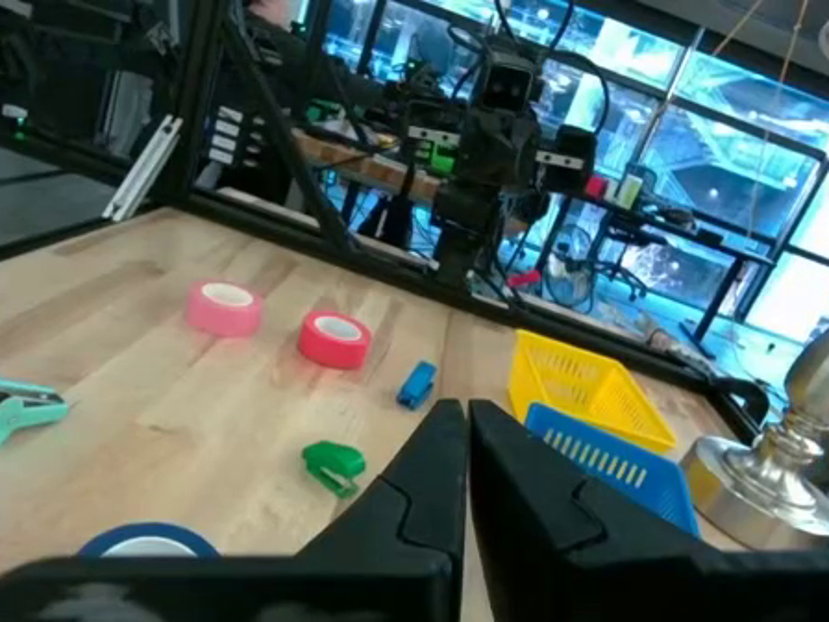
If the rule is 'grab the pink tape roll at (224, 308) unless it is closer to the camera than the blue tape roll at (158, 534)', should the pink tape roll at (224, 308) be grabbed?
Yes.

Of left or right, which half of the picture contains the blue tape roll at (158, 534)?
Left.

